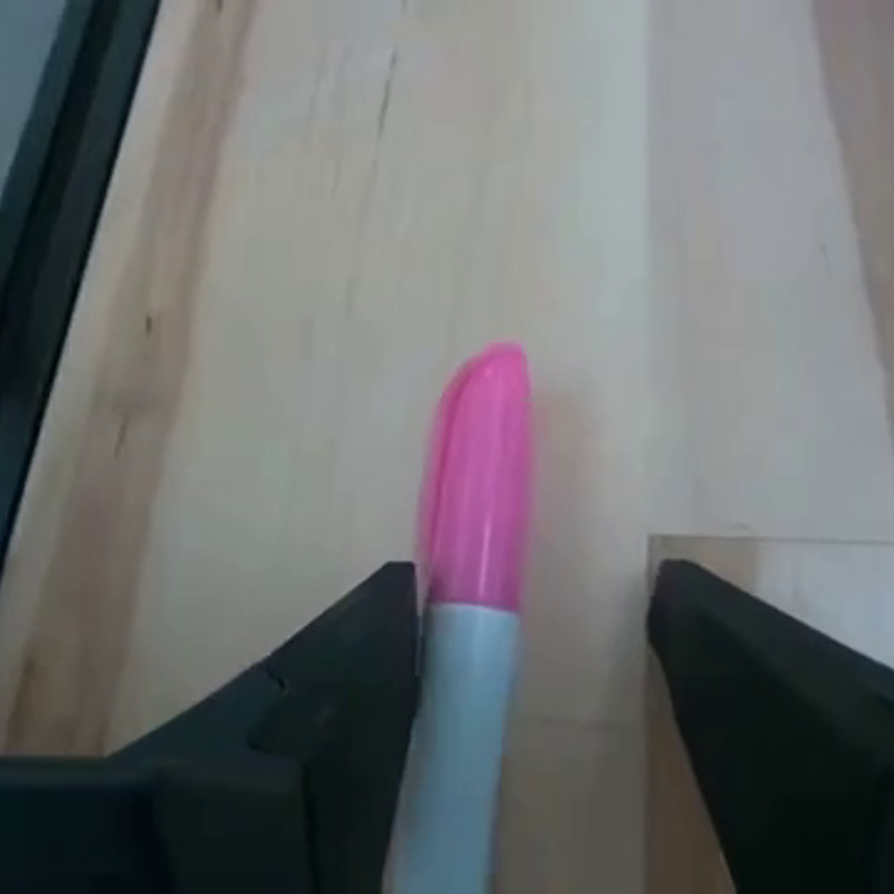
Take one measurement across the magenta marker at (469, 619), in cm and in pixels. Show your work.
Physical size ≈ 1.0 cm
Edges: (422, 616), (518, 624)
Size in pixels = √((518 - 422)² + (624 - 616)²) = 96 px
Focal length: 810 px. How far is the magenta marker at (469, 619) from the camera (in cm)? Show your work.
Depth = focal length × physical size / size in pixels = 810 × 1.0 / 96 = 8.4 cm
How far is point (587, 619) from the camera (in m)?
0.09
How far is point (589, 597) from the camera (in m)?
0.09
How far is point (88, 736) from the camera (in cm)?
9.1
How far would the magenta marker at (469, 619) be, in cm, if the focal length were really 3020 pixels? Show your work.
Depth = focal length × physical size / size in pixels = 3020 × 1.0 / 96 = 31.5 cm
